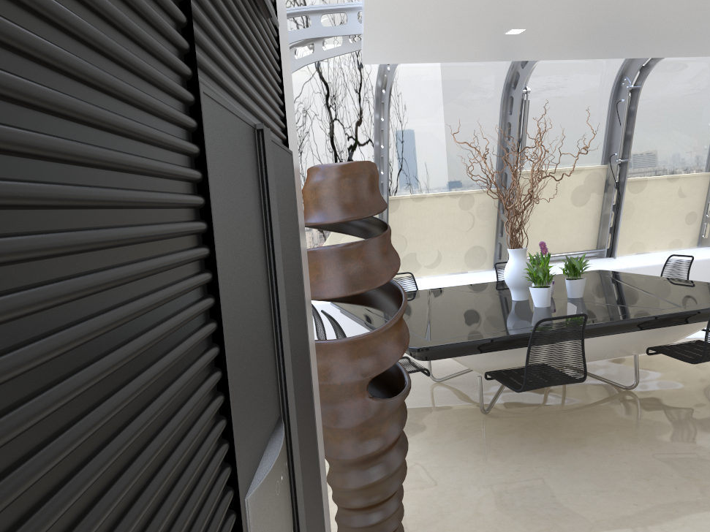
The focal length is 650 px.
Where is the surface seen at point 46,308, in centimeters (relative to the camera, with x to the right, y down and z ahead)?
(-18, 2, 39)

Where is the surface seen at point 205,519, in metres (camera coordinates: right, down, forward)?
(-0.16, 0.27, 0.69)

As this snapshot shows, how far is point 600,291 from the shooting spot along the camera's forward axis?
18.0ft

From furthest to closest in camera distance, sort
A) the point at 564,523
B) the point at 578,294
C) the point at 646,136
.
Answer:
1. the point at 646,136
2. the point at 578,294
3. the point at 564,523

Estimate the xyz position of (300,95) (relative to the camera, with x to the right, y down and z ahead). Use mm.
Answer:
(-573, -1808, 6864)

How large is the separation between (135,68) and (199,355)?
323 millimetres

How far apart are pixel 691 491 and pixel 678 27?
3.78 metres

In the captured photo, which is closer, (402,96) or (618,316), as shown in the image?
(618,316)

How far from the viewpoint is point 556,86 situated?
7574 millimetres

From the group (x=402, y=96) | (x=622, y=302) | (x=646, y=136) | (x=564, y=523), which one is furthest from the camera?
(x=646, y=136)

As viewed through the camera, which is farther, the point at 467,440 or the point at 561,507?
the point at 467,440

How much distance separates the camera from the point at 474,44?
17.6ft

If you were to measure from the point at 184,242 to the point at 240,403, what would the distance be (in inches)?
11.2

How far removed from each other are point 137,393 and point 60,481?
12cm

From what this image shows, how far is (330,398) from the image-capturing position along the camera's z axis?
278 cm

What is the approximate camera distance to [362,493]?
2.80 m

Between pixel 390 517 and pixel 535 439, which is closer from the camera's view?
pixel 390 517

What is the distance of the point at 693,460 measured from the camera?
3.79 meters

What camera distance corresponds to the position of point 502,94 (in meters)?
7.46

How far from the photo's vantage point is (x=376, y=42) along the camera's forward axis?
5.03m

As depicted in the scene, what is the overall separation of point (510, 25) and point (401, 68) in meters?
2.19

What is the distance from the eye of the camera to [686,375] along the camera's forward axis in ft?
17.9

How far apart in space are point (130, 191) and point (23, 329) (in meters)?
0.20
